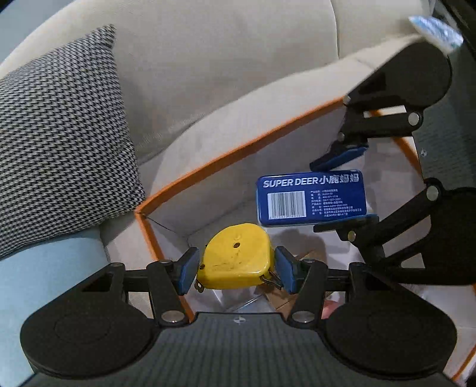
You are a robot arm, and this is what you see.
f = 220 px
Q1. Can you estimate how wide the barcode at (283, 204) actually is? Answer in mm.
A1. Best guess: 19 millimetres.

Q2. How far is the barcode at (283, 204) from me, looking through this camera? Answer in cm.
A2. 15.9 centimetres or so.

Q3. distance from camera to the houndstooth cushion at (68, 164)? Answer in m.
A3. It's 0.207 metres away.

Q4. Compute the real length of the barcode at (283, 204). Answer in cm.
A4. That's around 2.7 centimetres.

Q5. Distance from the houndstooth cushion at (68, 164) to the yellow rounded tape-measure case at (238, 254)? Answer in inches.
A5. It's about 9.2 inches.

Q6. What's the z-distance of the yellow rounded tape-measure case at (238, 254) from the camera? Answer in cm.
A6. That's 13.1 centimetres.

